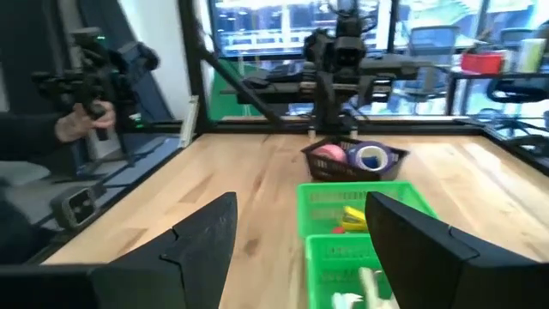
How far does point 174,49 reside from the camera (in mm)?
3007

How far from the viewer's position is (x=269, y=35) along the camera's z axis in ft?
10.56

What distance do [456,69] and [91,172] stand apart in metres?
3.42

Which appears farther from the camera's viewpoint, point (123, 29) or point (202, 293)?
point (123, 29)

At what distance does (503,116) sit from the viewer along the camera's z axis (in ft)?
9.27

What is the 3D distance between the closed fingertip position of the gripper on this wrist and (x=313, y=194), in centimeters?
27.3

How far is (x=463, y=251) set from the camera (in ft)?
0.20

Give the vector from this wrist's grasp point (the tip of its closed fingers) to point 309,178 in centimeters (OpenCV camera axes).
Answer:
(4.3, 2.5, 39.9)

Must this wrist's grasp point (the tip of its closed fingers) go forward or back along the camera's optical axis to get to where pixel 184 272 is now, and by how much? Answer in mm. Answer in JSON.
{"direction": "back", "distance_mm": 50}

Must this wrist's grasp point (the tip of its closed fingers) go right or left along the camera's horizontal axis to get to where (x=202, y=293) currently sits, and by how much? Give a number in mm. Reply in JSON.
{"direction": "left", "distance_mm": 31}

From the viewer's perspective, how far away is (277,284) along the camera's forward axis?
0.967 feet

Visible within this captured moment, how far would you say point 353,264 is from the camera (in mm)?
284

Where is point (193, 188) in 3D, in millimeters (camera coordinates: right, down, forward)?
(-154, 59, 492)

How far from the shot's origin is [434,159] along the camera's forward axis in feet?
1.87

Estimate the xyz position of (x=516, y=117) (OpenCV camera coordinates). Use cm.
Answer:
(242.9, -38.7, 281.6)

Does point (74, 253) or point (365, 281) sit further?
point (74, 253)

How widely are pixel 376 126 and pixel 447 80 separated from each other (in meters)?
2.14

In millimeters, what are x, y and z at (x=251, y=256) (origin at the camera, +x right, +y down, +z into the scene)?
(-34, 122, 335)

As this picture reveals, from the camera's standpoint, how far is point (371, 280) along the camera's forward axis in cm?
26.6

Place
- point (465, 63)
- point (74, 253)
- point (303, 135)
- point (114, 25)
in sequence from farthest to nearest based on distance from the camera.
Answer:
1. point (114, 25)
2. point (465, 63)
3. point (303, 135)
4. point (74, 253)

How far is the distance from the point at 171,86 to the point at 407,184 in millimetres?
3230

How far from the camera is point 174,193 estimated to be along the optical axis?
1.558 ft

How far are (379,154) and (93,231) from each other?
44.0 cm

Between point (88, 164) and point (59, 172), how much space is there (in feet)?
0.90

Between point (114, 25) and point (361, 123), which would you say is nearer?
point (361, 123)

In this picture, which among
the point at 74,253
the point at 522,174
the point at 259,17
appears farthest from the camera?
the point at 259,17

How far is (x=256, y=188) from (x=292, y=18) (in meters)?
3.07
